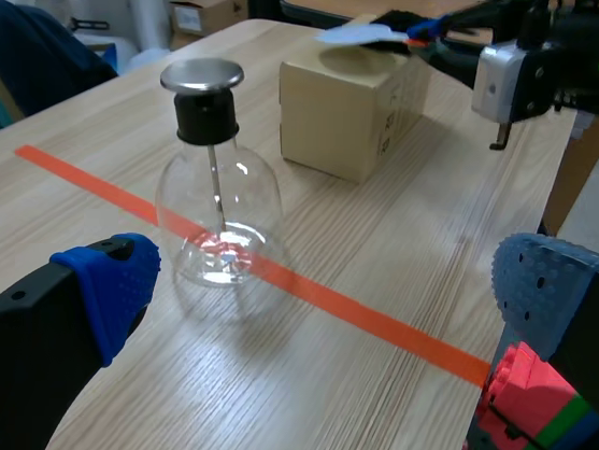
[request] whether the flask at (219,221) is farther from the viewer than pixel (14,335)
A: No B: Yes
[reply] B
[request] Looking at this photo, what's the depth of pixel (319,56)?
A: 85 centimeters B: 18 centimeters C: 9 centimeters D: 39 centimeters
[reply] D
[request] How much more distant than pixel (215,427) is pixel (315,14)?
A: 125 centimeters B: 61 centimeters
[reply] B
[request] If I'm looking through this camera, how far away is pixel (545,247)?
A: 4 centimeters B: 1 centimeter C: 2 centimeters D: 9 centimeters
[reply] D
[request] camera to pixel (167,58) distance pls
A: 115 centimeters B: 67 centimeters
[reply] B
